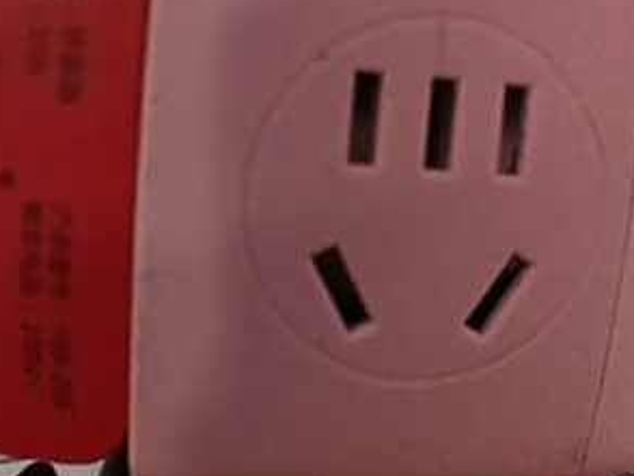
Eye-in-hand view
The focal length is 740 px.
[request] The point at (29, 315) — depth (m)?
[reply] 0.063 meters
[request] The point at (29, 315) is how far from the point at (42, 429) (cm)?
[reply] 1.2 centimeters
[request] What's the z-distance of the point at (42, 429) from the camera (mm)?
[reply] 66 millimeters
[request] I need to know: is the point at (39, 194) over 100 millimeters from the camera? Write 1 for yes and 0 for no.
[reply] 0
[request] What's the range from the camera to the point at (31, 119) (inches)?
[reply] 2.3 inches
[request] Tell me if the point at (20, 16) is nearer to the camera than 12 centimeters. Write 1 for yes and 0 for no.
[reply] 1
